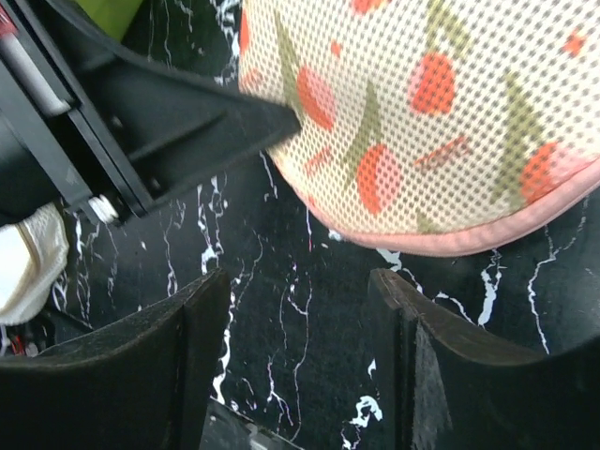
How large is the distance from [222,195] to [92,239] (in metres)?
0.169

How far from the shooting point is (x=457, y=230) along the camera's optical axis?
146 millimetres

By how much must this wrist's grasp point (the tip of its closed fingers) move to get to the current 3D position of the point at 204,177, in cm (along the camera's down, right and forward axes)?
(-4.0, -4.2, 3.8)

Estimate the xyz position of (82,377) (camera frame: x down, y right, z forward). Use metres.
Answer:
(0.018, -0.026, 0.049)

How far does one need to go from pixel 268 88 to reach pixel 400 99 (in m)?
0.071

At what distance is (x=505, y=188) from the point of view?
0.130 metres

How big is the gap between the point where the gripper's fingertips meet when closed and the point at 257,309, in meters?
0.124

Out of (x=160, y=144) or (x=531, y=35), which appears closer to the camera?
(x=531, y=35)

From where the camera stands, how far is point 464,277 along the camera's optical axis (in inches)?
7.40

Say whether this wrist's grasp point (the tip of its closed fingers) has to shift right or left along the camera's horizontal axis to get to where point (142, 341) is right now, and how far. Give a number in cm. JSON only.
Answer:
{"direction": "left", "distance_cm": 2.9}

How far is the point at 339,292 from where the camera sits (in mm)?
228

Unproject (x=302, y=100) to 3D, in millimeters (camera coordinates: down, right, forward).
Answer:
(-57, 1, 186)

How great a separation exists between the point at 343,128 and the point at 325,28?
0.040 meters

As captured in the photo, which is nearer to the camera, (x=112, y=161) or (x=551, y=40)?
(x=551, y=40)

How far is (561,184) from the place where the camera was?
0.391 feet

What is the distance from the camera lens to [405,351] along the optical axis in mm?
88

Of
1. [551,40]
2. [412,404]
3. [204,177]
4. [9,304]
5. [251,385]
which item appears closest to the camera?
[412,404]

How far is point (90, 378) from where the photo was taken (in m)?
0.051

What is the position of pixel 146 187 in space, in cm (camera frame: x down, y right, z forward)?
(-1.6, -6.5, 17.6)

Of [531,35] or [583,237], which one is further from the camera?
[583,237]

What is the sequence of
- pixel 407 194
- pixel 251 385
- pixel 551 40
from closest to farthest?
pixel 551 40 < pixel 407 194 < pixel 251 385

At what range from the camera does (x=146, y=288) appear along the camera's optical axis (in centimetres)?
33.2

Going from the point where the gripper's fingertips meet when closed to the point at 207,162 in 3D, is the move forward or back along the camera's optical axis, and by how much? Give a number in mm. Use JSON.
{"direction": "forward", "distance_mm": 43}

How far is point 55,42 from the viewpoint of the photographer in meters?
0.158

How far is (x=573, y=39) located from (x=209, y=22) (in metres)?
0.219

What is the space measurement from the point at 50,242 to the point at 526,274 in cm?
38.5

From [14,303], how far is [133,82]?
0.332m
